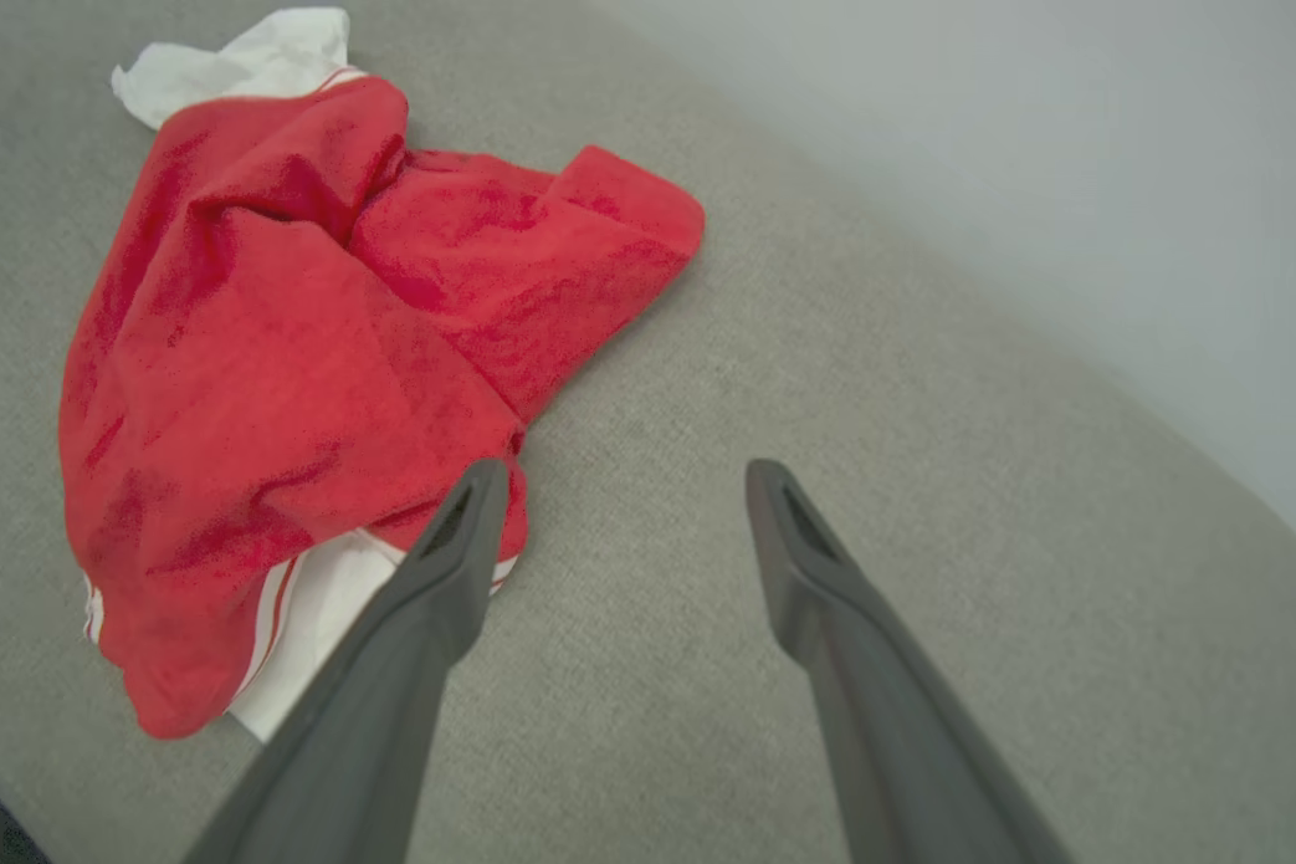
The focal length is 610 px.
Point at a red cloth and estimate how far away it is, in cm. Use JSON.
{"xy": [363, 290], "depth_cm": 22.1}
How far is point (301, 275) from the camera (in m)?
0.223
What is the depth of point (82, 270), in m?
0.267
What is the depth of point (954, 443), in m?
0.317
